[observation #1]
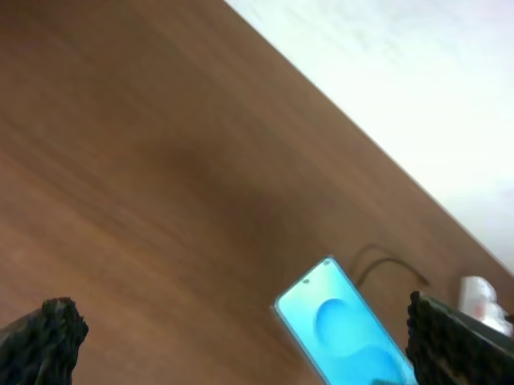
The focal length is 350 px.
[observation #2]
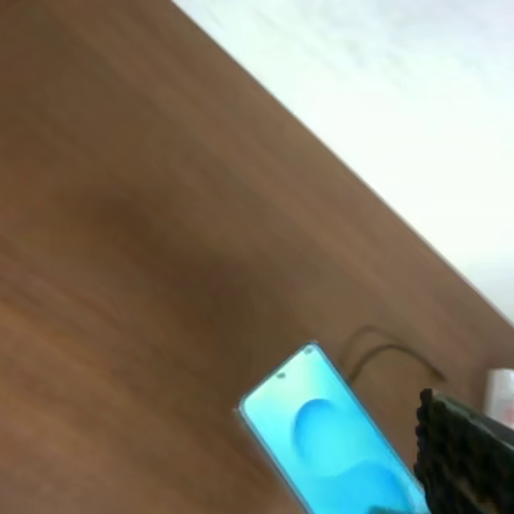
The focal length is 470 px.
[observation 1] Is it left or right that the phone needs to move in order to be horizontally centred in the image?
left

